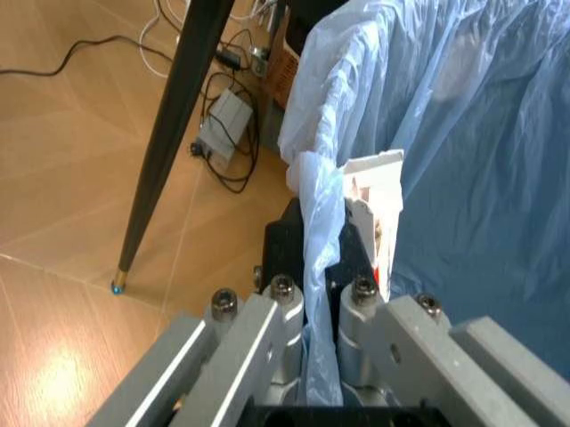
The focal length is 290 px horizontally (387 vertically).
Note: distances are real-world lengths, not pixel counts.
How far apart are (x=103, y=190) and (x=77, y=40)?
47.1 centimetres

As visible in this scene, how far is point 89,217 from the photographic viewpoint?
0.80 metres

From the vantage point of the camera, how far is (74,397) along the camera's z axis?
2.129 ft

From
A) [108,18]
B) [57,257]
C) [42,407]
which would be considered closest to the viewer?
[42,407]

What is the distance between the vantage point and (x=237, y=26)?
4.614ft

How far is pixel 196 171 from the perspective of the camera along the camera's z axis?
1021mm

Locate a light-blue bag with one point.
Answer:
[463,133]

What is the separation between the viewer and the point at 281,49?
1.02 m

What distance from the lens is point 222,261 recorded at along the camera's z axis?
93.7 cm

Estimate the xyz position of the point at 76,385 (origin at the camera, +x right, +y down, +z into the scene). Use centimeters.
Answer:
(-47.3, 28.8, 65.7)

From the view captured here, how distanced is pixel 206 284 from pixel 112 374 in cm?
29.1

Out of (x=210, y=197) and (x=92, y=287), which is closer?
(x=92, y=287)

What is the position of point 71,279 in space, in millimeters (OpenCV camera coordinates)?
(-537, 118, 729)

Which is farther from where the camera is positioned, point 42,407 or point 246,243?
point 246,243

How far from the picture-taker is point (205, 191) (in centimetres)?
100.5

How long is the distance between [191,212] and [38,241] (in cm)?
39.3

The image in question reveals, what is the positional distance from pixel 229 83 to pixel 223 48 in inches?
5.46

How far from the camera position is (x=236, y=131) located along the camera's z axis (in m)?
1.11
